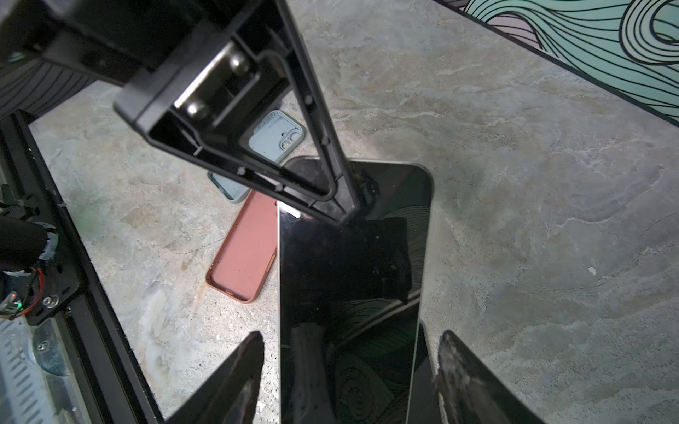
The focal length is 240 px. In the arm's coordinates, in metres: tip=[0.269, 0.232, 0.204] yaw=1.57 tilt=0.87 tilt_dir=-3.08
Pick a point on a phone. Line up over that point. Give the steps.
Phone: at (349, 275)
Going straight down, the gripper lands at: (350, 339)
Offset right in the image ≈ 0.001 m
Offset up in the image ≈ 0.026 m
Image right, in the arm's axes = (cos(yaw), sin(yaw)) = (cos(1.57), sin(1.57)) = (0.001, 1.000)
Image up, in the arm's axes = (-sin(yaw), cos(yaw)) = (-1.000, 0.001)
Move = offset right × image right + offset up × image up = 0.001 × (0.001, 1.000) + 0.026 × (-1.000, 0.001) = (-0.026, 0.001) m
Target = tip + move = (0.269, 0.232) + (-0.026, 0.001) = (0.243, 0.233) m
Distance to move = √((-0.026)² + 0.001²) = 0.026 m
Lined up already (within 0.02 m)? 0.026 ≥ 0.02, so no
